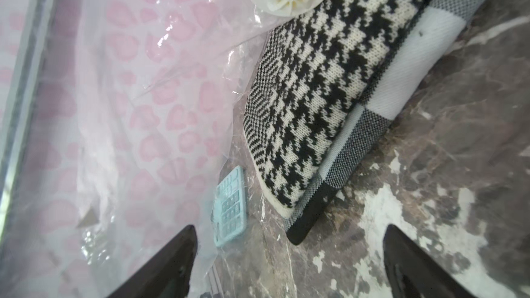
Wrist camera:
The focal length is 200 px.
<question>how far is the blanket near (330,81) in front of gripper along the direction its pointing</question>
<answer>Approx. 3.9 in</answer>
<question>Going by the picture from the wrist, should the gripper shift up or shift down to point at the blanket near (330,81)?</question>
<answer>Up</answer>
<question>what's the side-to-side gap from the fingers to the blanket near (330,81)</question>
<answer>1.3 in to the right</answer>
